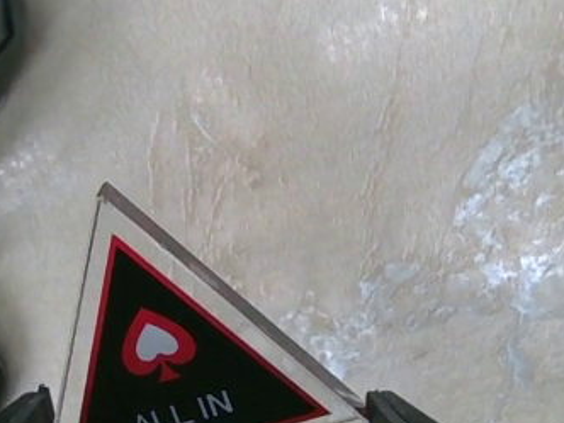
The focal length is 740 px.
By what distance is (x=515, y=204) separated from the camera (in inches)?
8.91

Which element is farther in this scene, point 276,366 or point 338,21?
point 338,21

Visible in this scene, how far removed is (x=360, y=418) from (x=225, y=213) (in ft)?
0.30

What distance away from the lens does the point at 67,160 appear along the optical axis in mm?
221

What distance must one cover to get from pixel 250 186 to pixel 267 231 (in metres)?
0.01

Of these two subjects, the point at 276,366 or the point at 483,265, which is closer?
the point at 276,366

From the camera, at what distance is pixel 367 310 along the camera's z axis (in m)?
0.23

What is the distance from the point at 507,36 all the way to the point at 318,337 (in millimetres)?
105

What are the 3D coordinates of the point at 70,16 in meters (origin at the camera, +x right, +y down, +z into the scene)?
(-0.063, -0.058, 0.214)

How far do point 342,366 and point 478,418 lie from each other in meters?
0.05

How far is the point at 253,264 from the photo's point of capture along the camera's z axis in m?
0.23

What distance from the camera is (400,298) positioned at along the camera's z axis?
23.1cm

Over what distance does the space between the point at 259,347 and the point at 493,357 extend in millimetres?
119

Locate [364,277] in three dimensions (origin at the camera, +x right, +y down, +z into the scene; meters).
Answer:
(0.025, 0.020, 0.229)

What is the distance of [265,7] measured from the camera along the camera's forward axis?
21.5 cm

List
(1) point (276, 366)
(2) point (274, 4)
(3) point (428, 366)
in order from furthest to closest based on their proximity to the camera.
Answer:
(3) point (428, 366)
(2) point (274, 4)
(1) point (276, 366)

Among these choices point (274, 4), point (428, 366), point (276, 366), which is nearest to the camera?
point (276, 366)

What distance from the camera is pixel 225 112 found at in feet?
0.72

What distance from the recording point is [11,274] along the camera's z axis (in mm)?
227

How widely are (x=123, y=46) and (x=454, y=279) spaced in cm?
12.2

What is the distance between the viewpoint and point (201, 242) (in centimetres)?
22.6

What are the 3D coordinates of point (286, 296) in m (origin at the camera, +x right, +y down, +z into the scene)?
(0.001, 0.026, 0.230)

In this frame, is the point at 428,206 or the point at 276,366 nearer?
the point at 276,366
